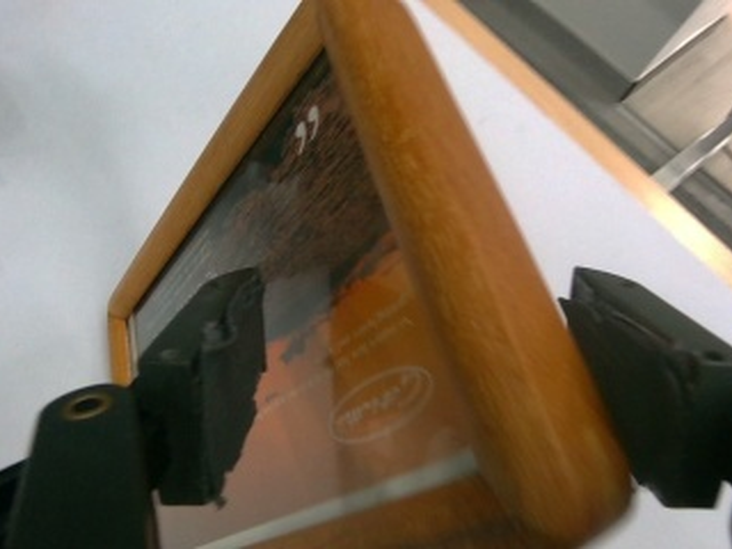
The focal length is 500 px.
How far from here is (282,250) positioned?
119 mm

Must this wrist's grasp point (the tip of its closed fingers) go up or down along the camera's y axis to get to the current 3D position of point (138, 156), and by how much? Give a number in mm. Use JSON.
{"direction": "up", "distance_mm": 68}

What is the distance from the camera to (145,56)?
293 mm

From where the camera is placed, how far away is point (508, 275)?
0.073 metres

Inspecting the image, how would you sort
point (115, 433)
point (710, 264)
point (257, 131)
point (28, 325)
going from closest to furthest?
point (115, 433) → point (257, 131) → point (28, 325) → point (710, 264)

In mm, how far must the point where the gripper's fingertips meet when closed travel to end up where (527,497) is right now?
56

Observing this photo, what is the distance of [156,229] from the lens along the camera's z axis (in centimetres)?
18.3

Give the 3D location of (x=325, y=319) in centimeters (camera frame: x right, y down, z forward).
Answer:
(-0.8, 0.9, 10.0)

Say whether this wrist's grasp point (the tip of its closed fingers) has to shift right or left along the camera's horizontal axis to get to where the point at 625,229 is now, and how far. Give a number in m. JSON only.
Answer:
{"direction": "right", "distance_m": 0.160}

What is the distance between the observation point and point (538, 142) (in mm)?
343

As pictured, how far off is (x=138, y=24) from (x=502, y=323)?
325 mm

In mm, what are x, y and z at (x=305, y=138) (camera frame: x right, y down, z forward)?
(-14, -31, 112)

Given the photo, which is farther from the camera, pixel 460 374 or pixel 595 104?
pixel 595 104

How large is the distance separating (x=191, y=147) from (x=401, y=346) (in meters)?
0.221

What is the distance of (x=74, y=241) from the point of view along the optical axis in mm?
230

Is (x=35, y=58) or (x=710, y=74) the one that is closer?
(x=35, y=58)

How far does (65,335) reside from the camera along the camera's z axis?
21.0 centimetres

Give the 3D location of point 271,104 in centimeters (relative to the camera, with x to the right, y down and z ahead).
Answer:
(-2.4, -4.3, 12.6)

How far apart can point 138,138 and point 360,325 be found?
21.4 cm

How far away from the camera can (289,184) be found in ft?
0.388

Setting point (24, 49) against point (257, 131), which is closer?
point (257, 131)

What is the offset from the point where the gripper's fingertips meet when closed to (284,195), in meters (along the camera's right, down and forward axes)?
(-0.030, -0.025, 0.008)

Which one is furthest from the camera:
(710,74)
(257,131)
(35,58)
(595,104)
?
(710,74)

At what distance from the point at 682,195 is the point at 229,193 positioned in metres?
1.622

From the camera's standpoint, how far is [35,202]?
0.235 m

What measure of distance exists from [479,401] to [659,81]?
2.037 meters
